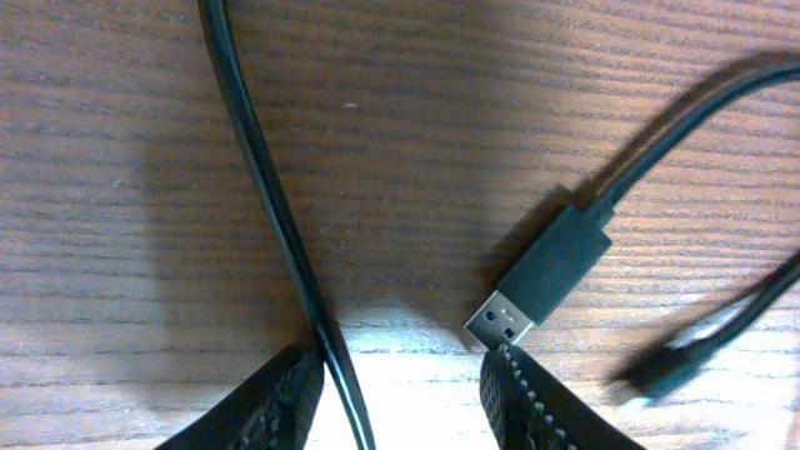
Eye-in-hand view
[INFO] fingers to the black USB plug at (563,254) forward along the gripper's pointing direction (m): 0.016
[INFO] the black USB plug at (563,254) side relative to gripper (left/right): right
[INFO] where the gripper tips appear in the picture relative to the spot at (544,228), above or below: below
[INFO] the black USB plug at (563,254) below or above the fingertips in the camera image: above
